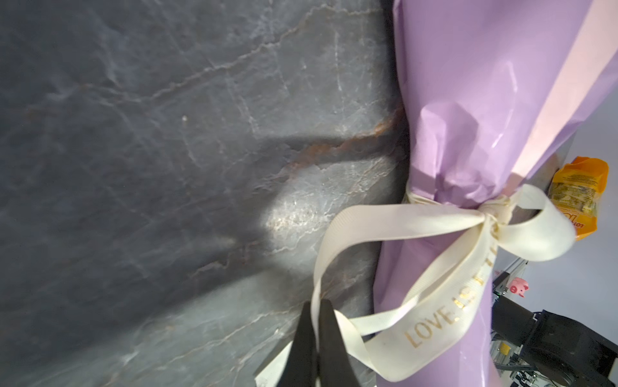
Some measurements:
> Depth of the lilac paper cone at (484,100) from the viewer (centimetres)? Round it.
Roughly 8 cm from the viewpoint.
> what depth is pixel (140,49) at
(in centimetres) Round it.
6 cm, roughly.
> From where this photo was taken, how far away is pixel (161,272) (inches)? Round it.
3 in from the camera.
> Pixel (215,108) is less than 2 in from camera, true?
No.
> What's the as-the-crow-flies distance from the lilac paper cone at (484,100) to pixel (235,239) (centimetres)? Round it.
Straight line: 11 cm.
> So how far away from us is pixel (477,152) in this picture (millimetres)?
Looks like 95 mm.
